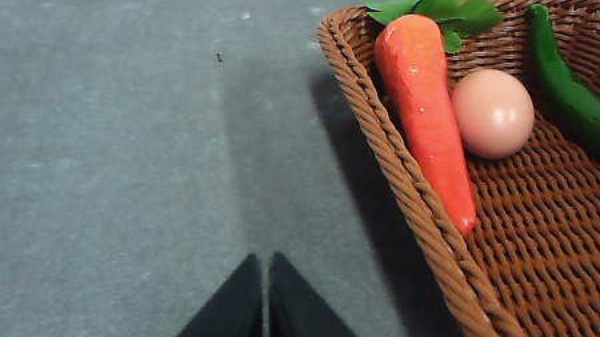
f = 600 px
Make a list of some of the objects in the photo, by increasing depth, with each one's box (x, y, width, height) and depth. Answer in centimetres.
- brown egg: [452, 69, 83, 90], 31.7 cm
- orange carrot: [375, 15, 101, 219], 33.6 cm

